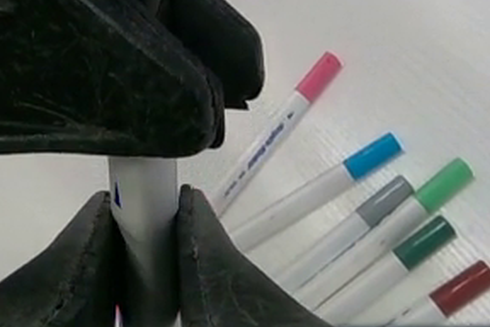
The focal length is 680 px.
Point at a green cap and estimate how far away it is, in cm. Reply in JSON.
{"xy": [455, 174], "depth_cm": 33.3}
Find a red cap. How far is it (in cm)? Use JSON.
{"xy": [478, 276], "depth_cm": 31.2}
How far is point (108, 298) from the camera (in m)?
0.110
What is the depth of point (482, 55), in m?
0.355
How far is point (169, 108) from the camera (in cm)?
10.0
